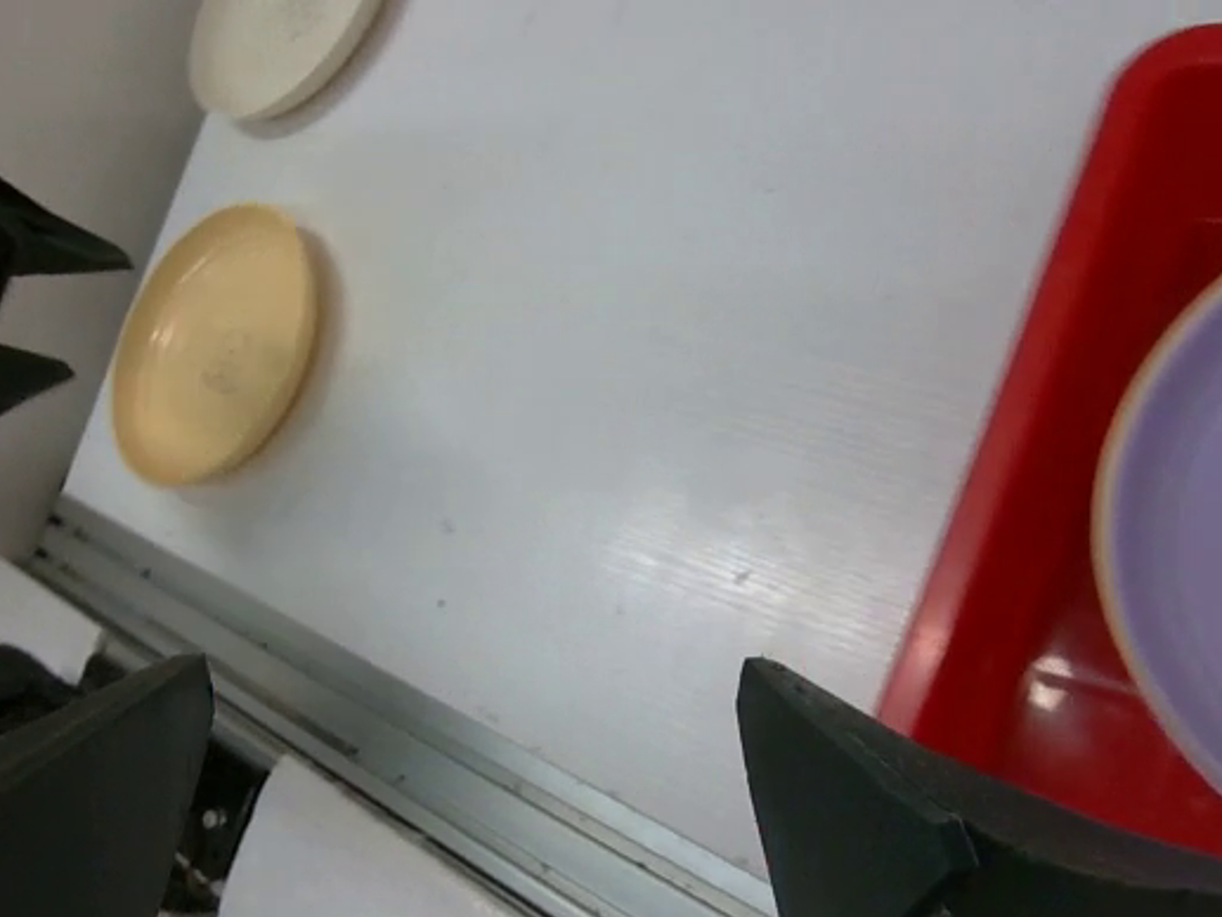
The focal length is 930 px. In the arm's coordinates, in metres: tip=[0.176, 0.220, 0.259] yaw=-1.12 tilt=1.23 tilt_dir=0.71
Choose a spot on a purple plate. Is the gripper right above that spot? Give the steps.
Purple plate: pixel (1171, 466)
Where the gripper would land: (885, 761)
Gap right in the picture ≈ 0.101 m
Gap up in the picture ≈ 0.078 m
Picture right, in the arm's axes = (cos(yaw), sin(yaw)) = (cos(-1.12), sin(-1.12)) = (0.436, -0.900)
Picture up, in the arm's axes = (-sin(yaw), cos(yaw)) = (0.900, 0.436)
Move = gap right × picture right + gap up × picture up = 0.101 × (0.436, -0.900) + 0.078 × (0.900, 0.436) = (0.114, -0.057) m
Goal = tip + move = (0.176, 0.220) + (0.114, -0.057) = (0.290, 0.163) m
Length of the move = √(0.114² + (-0.057)²) = 0.127 m
Lined up (within 0.02 m)? 0.127 ≥ 0.02, so no
